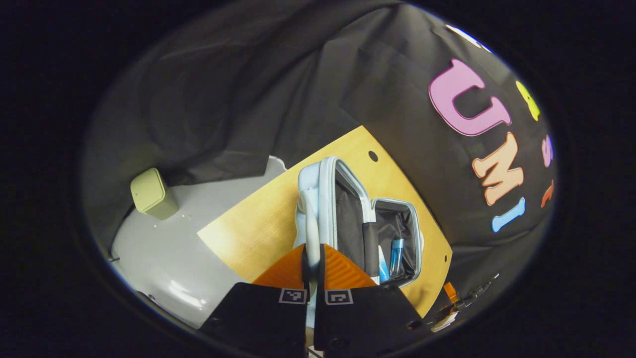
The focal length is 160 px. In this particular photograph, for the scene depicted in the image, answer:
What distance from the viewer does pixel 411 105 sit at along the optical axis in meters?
0.44

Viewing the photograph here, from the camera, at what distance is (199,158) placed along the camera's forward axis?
67.1 centimetres

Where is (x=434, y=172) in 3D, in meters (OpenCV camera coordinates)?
(0.487, -0.044, 0.531)

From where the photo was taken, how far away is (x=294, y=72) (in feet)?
1.71

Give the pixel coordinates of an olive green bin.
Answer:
[151, 194]

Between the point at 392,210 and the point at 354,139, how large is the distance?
0.35 metres

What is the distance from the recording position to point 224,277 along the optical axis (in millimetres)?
677

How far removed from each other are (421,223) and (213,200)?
1.19 metres

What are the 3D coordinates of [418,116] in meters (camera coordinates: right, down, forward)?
(0.371, -0.273, 0.451)

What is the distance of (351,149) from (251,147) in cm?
58.7

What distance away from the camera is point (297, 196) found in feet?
1.18

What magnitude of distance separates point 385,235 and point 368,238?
0.14 metres

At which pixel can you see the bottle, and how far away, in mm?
(396, 253), 404 mm

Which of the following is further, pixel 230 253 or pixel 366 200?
pixel 366 200

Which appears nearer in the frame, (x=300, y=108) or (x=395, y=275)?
(x=395, y=275)

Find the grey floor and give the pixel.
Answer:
(164, 258)

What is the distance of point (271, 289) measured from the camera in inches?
2.54

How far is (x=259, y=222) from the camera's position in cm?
29.0

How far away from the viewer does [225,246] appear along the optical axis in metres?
0.23

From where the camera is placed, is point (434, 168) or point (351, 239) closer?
point (351, 239)
